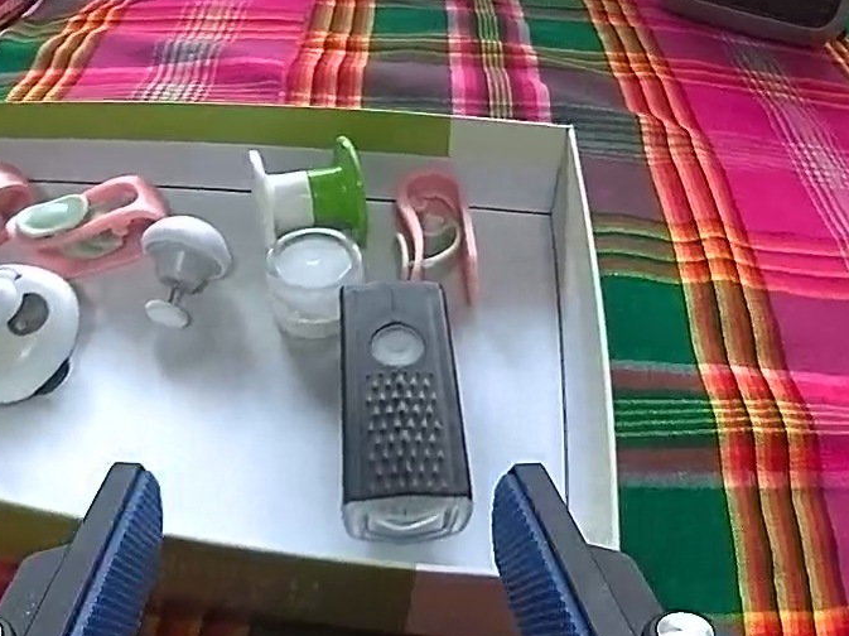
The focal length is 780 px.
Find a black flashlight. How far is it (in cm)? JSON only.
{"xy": [405, 408], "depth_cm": 17.1}
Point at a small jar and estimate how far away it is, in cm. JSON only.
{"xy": [314, 278], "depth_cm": 21.0}
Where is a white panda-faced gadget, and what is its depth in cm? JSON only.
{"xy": [8, 335], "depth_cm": 19.9}
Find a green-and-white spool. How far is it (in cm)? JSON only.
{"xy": [314, 196], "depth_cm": 22.5}
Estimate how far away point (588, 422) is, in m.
0.170
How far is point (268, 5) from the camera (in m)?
0.382
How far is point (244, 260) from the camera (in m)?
0.241
